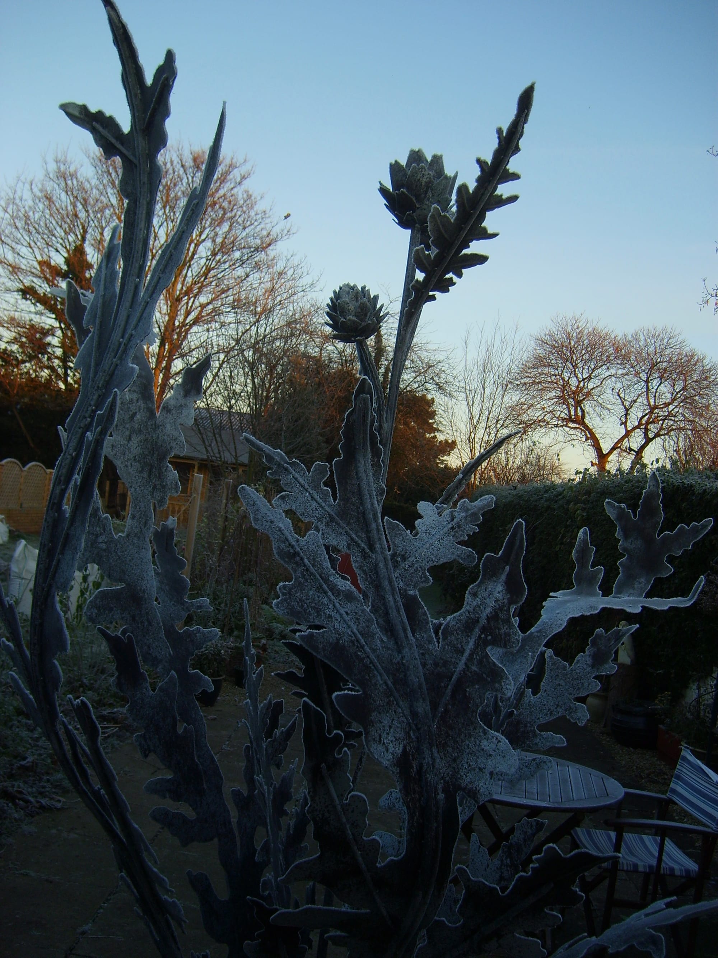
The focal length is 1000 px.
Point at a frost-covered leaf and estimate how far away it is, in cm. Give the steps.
Position in the image: (563, 691)
Endpoints: (513, 745), (624, 625)
Size in pixels = √((624 - 513)² + (745 - 625)²) = 163 px
Real size ≈ 30.6 cm
Depth = focal length · real size / size in pixels = 1000 · 30.6 / 163 = 187.7 cm
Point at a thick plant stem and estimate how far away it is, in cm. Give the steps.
Position in the image: (400, 352)
Endpoints: (383, 481), (418, 226)
Size in pixels = √((418 - 383)² + (481 - 226)²) = 257 px
Real size ≈ 51.8 cm
Depth = focal length · real size / size in pixels = 1000 · 51.8 / 257 = 201.6 cm
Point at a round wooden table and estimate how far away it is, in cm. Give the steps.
Position in the image: (550, 798)
Endpoints: (461, 827), (619, 783)
Size in pixels = √((619 - 461)² + (827 - 783)²) = 164 px
Real size ≈ 53.0 cm
Depth = focal length · real size / size in pixels = 1000 · 53.0 / 164 = 323.2 cm
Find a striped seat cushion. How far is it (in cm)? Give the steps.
Position in the image: (638, 852)
Endpoints: (572, 833), (697, 869)
Size in pixels = √((697 - 572)² + (869 - 833)²) = 130 px
Real size ≈ 43.9 cm
Depth = focal length · real size / size in pixels = 1000 · 43.9 / 130 = 337.7 cm
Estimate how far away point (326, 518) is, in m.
1.666
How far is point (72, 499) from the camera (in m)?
1.715
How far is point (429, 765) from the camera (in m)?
1.606
